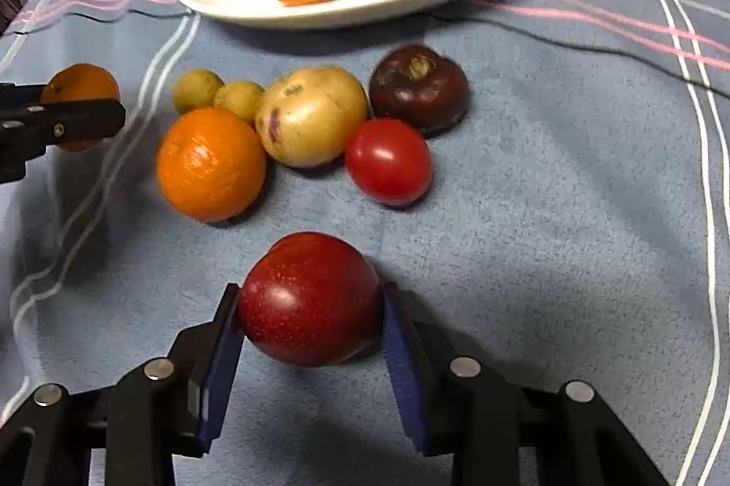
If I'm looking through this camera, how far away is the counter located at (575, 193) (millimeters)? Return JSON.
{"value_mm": 124}
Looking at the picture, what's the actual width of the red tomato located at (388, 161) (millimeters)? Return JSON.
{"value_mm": 33}
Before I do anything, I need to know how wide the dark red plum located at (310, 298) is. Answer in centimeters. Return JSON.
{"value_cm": 4.0}
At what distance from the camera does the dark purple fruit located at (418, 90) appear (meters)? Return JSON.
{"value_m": 0.143}
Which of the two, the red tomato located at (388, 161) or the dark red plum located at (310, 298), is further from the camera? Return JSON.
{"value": "red tomato"}
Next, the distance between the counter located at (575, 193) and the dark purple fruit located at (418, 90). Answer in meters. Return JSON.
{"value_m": 0.073}
